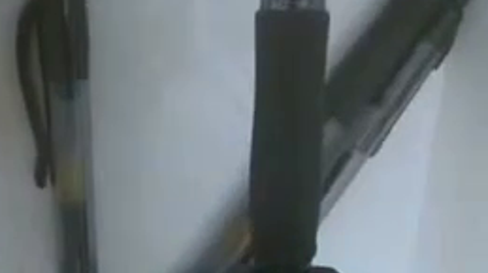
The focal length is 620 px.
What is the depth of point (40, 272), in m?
0.159
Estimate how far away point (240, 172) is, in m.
0.168
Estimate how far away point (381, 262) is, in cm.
20.0
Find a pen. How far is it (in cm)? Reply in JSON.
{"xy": [55, 12], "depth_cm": 13.0}
